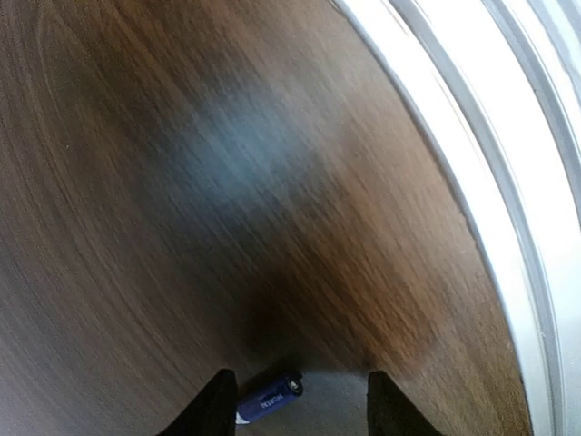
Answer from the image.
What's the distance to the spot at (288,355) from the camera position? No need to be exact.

Its depth is about 101 millimeters.

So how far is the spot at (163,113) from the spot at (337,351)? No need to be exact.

Straight line: 96 millimeters.

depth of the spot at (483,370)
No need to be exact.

I'd estimate 96 millimeters.

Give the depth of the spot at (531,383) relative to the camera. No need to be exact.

96 millimeters or so.

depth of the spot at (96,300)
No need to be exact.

Close to 106 millimeters.

